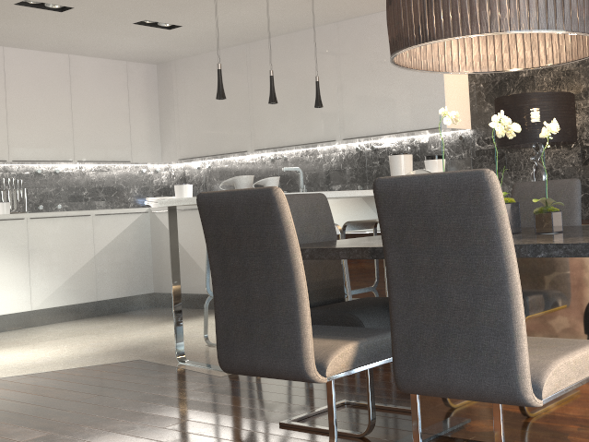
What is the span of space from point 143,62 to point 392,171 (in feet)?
11.5

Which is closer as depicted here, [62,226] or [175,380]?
[175,380]

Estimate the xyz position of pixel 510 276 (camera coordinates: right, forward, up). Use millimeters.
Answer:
(494, 1830, -130)

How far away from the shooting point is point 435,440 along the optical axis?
3035 mm

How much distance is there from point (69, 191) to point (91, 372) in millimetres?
3734

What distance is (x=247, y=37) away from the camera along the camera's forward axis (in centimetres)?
762

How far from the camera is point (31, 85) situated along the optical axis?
798 centimetres

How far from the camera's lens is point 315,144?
7367 mm

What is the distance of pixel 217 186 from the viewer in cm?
882

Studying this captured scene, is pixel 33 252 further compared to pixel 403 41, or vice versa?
pixel 33 252

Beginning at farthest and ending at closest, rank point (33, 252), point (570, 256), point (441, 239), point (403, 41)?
point (33, 252) > point (403, 41) > point (570, 256) > point (441, 239)

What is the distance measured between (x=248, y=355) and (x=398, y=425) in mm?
1061

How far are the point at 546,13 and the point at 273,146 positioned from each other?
5.34 m

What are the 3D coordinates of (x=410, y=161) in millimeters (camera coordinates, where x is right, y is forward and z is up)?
(913, 6387, 467)

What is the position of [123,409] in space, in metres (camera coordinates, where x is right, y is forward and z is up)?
(-0.79, 4.11, -0.89)

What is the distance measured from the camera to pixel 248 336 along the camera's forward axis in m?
2.49

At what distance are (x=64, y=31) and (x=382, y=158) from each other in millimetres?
2870

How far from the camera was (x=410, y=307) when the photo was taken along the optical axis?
2044 mm

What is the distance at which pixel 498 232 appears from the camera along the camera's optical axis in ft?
5.98

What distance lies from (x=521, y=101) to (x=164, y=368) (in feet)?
9.57

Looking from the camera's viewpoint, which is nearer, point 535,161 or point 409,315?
point 409,315

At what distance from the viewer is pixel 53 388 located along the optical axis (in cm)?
478

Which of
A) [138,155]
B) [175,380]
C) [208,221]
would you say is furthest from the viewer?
[138,155]
